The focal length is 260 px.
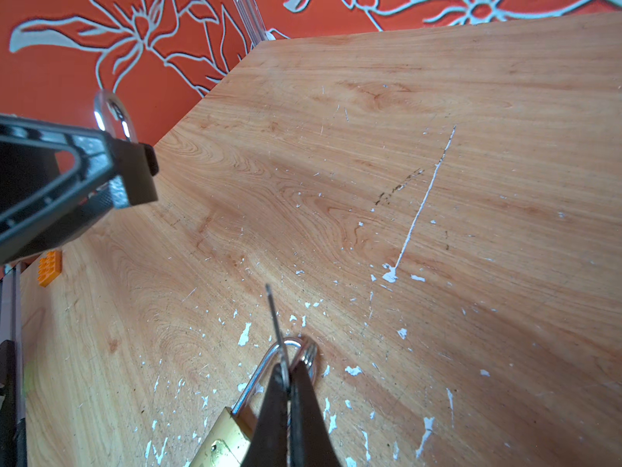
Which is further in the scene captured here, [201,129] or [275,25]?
[275,25]

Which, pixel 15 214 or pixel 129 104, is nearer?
pixel 15 214

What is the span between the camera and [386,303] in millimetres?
218

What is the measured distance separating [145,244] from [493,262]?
1.351ft

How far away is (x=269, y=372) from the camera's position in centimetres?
21.8

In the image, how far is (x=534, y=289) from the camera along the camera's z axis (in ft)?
0.63

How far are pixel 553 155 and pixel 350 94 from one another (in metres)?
0.25

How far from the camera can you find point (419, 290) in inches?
8.46

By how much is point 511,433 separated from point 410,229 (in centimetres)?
13.9

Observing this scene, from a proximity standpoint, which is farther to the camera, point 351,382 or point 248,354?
point 248,354

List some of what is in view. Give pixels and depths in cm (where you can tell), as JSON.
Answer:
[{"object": "small orange block", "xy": [50, 263], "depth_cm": 41.4}, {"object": "thin silver key", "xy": [274, 319]}]

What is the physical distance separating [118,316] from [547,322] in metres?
0.41

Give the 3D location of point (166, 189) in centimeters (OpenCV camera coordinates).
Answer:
(-24.8, -7.1, 42.7)

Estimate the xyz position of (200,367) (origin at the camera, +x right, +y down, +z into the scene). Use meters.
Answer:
(-0.104, 0.117, 0.239)

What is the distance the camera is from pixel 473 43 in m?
0.35

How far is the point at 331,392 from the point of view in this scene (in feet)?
0.65

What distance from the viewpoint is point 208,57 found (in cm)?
61.0

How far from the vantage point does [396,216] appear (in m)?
0.26
